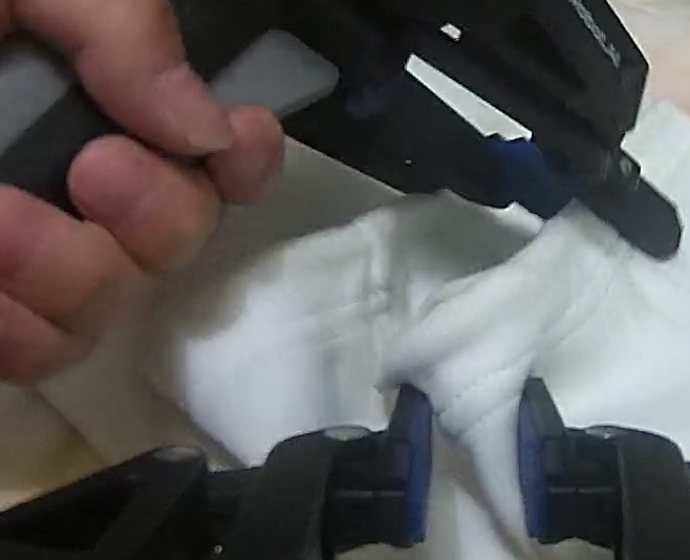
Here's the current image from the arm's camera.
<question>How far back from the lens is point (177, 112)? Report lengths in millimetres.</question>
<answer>The camera is 145 millimetres from point (177, 112).</answer>
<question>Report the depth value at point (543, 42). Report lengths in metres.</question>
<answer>Roughly 0.160 metres.</answer>
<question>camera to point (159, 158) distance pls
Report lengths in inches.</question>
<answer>Point (159, 158) sits about 6.0 inches away.</answer>
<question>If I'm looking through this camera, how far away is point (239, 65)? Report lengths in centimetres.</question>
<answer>I'd estimate 16.7 centimetres.</answer>
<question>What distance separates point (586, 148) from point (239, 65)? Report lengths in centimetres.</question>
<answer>I get 8.6 centimetres.</answer>
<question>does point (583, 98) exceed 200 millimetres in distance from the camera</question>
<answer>No.</answer>
